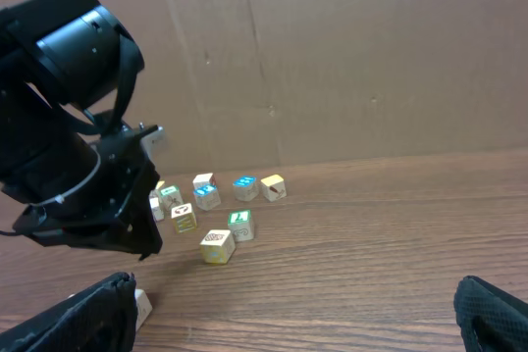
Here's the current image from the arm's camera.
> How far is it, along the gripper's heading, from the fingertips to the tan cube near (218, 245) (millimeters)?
about 245 mm
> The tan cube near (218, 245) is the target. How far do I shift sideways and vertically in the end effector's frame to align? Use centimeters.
left by 10.6 cm and down by 17.0 cm
